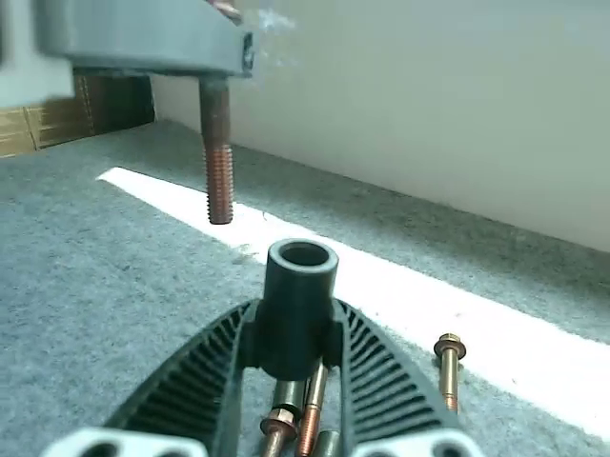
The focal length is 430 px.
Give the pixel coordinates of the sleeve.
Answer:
(301, 286)

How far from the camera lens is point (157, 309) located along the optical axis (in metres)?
0.322

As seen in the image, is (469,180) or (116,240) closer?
(116,240)

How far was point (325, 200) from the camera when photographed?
1.605 ft

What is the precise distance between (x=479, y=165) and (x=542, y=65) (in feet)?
0.353

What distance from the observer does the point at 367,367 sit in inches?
3.78

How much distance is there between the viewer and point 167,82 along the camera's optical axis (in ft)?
2.286

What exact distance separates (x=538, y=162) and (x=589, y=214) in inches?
2.67

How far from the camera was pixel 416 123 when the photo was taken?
0.472 meters

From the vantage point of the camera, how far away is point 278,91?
0.568 meters

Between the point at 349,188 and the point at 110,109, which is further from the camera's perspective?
the point at 110,109

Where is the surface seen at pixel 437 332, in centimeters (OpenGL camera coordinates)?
(8.7, -7.4, -30.8)

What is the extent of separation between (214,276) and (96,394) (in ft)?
0.416

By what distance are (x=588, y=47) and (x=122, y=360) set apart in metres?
0.431

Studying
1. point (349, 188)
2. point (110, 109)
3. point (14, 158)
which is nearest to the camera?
point (349, 188)

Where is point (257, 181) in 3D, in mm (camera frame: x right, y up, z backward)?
(-72, 59, -530)

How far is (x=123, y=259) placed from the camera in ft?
1.240

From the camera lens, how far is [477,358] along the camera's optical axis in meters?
0.288
